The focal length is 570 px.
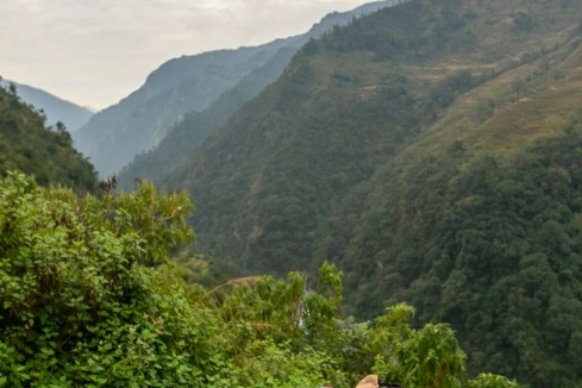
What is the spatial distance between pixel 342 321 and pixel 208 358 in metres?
3.23

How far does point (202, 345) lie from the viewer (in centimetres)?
529

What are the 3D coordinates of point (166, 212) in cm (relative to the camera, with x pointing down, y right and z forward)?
(27, -142, 700)

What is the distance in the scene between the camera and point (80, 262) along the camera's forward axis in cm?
518

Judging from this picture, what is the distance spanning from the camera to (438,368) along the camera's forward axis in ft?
19.7

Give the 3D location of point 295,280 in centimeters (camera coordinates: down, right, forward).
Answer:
(128, 11, 823)

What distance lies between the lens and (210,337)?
18.1ft

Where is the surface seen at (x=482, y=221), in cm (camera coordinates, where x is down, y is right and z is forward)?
(391, 2543, 7295)

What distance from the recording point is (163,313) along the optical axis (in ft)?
17.5

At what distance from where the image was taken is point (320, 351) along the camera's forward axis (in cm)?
693

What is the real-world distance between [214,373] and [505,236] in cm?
7124

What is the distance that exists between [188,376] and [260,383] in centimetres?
64

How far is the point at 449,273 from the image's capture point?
236 feet

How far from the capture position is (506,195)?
245ft

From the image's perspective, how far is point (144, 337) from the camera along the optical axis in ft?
15.9

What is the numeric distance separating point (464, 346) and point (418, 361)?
57643 mm

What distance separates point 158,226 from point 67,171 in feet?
171
